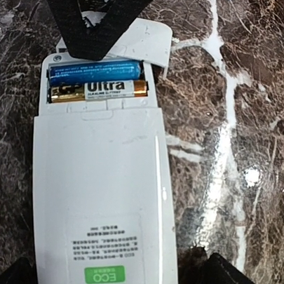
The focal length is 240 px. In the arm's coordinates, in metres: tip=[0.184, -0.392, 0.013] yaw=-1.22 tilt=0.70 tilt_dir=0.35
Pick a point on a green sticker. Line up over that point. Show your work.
Green sticker: pixel (105, 277)
Spot straight below the gripper: (119, 271)
Error right in the image ≈ -0.006 m
Error up in the image ≈ 0.001 m
Image right, in the arm's axes = (cos(yaw), sin(yaw)) = (cos(-1.22), sin(-1.22)) = (0.344, -0.939)
Image up, in the arm's axes = (-sin(yaw), cos(yaw)) = (0.939, 0.344)
Move = error right · image right + error up · image up = -0.006 · (0.344, -0.939) + 0.001 · (0.939, 0.344) = (-0.001, 0.006) m
Target = tip + move = (0.184, -0.392) + (-0.001, 0.006) = (0.183, -0.386) m
Length of the move = √((-0.001)² + 0.006²) = 0.006 m
Already lined up (within 0.02 m)? 0.006 < 0.02, so yes
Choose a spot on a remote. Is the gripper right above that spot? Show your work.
Remote: pixel (102, 185)
Spot straight below the gripper: (119, 271)
Error right in the image ≈ -0.006 m
Error up in the image ≈ 0.035 m
Image right, in the arm's axes = (cos(yaw), sin(yaw)) = (cos(-1.22), sin(-1.22)) = (0.344, -0.939)
Image up, in the arm's axes = (-sin(yaw), cos(yaw)) = (0.939, 0.344)
Move = error right · image right + error up · image up = -0.006 · (0.344, -0.939) + 0.035 · (0.939, 0.344) = (0.031, 0.018) m
Target = tip + move = (0.184, -0.392) + (0.031, 0.018) = (0.215, -0.374) m
Length of the move = √(0.031² + 0.018²) = 0.036 m
Lined up (within 0.02 m)? 0.036 ≥ 0.02, so no
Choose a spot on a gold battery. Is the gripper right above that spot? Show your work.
Gold battery: pixel (98, 89)
Spot straight below the gripper: (119, 271)
Error right in the image ≈ -0.008 m
Error up in the image ≈ 0.077 m
Image right, in the arm's axes = (cos(yaw), sin(yaw)) = (cos(-1.22), sin(-1.22)) = (0.344, -0.939)
Image up, in the arm's axes = (-sin(yaw), cos(yaw)) = (0.939, 0.344)
Move = error right · image right + error up · image up = -0.008 · (0.344, -0.939) + 0.077 · (0.939, 0.344) = (0.070, 0.034) m
Target = tip + move = (0.184, -0.392) + (0.070, 0.034) = (0.254, -0.358) m
Length of the move = √(0.070² + 0.034²) = 0.078 m
Lined up (within 0.02 m)? 0.078 ≥ 0.02, so no
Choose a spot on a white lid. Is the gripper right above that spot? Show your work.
White lid: pixel (141, 41)
Spot straight below the gripper: (119, 271)
Error right in the image ≈ 0.013 m
Error up in the image ≈ 0.104 m
Image right, in the arm's axes = (cos(yaw), sin(yaw)) = (cos(-1.22), sin(-1.22)) = (0.344, -0.939)
Image up, in the arm's axes = (-sin(yaw), cos(yaw)) = (0.939, 0.344)
Move = error right · image right + error up · image up = 0.013 · (0.344, -0.939) + 0.104 · (0.939, 0.344) = (0.102, 0.024) m
Target = tip + move = (0.184, -0.392) + (0.102, 0.024) = (0.286, -0.368) m
Length of the move = √(0.102² + 0.024²) = 0.105 m
Lined up (within 0.02 m)? 0.105 ≥ 0.02, so no
